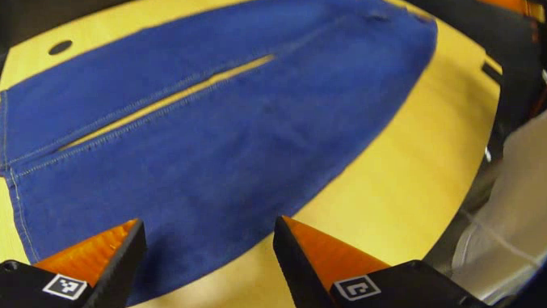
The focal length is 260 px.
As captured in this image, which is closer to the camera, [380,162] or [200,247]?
[200,247]

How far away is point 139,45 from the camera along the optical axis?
289mm

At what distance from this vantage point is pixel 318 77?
0.283 meters

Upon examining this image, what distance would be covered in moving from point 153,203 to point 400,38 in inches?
17.49

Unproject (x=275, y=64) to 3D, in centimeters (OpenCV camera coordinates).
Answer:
(0.6, -11.8, 28.8)

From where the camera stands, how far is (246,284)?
159 mm

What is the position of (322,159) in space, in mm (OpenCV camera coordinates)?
(43, 6, 223)

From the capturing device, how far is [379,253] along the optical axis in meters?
0.185

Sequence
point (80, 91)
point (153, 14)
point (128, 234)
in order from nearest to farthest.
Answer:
1. point (128, 234)
2. point (80, 91)
3. point (153, 14)

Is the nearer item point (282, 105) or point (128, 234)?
point (128, 234)

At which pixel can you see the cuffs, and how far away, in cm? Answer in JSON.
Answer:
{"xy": [20, 193], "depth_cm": 14.7}

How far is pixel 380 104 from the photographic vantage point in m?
0.272

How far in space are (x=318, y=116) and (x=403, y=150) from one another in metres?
0.100

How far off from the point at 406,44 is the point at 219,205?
0.396 m

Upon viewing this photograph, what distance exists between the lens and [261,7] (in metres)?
0.376

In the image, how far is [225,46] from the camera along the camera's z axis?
0.989 feet

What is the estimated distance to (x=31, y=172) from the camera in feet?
0.527

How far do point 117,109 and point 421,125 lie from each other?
0.336 m
